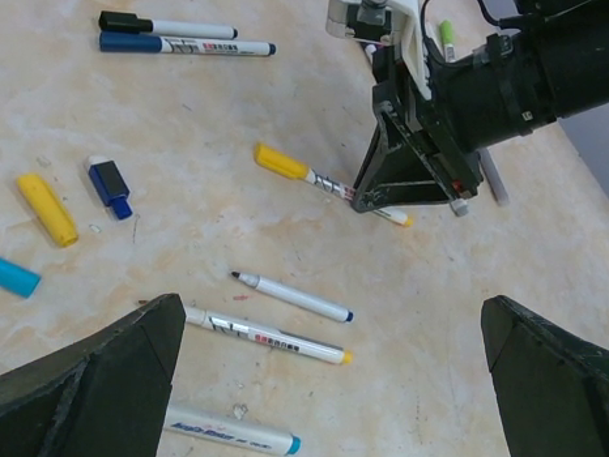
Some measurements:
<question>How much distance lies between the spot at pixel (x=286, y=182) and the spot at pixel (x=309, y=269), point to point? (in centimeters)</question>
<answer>6.9 centimeters</answer>
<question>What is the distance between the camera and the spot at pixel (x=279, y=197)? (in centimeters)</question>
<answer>36.7 centimeters</answer>
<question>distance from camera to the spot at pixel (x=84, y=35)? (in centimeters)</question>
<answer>34.4 centimeters</answer>
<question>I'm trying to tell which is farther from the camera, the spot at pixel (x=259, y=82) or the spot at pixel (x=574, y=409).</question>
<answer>the spot at pixel (x=259, y=82)</answer>
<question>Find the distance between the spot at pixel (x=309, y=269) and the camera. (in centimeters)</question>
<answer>35.2 centimeters</answer>
